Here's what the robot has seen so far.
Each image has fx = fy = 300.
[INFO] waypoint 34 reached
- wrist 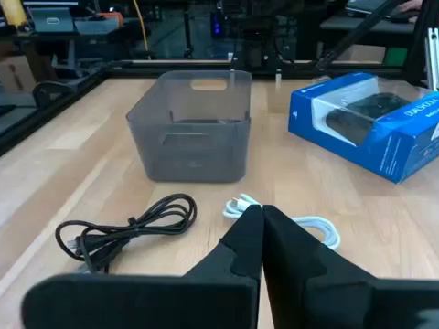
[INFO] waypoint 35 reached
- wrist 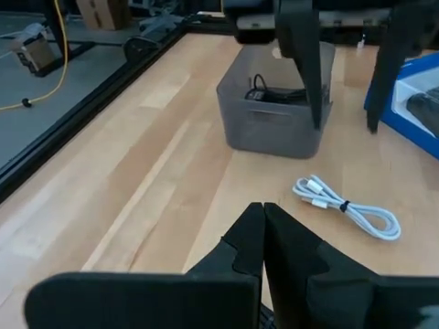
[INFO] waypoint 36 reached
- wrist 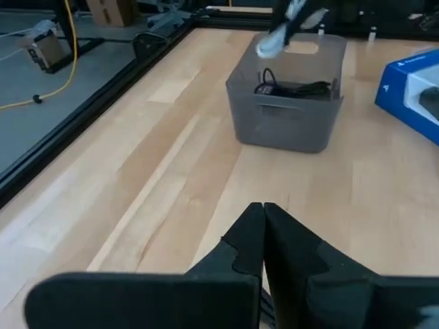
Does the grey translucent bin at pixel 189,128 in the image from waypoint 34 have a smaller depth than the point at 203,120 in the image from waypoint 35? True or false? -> True.
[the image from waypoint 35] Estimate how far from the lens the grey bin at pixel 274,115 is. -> 34.7 centimetres.
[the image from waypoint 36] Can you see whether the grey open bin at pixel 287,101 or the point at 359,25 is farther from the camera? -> The point at 359,25.
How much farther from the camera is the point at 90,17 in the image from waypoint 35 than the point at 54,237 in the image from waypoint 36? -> 289.5 centimetres.
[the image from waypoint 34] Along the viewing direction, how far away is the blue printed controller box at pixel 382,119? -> 34.9 centimetres.
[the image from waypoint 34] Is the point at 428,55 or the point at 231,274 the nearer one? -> The point at 231,274.
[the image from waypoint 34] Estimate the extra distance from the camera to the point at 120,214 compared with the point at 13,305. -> 8.6 centimetres.
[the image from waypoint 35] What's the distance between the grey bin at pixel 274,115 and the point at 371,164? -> 14.3 centimetres.
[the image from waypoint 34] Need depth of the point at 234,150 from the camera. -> 33.5 centimetres.
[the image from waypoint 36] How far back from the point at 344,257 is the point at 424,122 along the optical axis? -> 31.9 centimetres.
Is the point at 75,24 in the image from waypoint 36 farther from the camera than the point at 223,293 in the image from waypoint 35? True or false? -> True.
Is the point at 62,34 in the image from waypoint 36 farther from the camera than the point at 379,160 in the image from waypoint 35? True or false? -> True.
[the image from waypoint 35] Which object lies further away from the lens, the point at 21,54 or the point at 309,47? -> The point at 21,54.
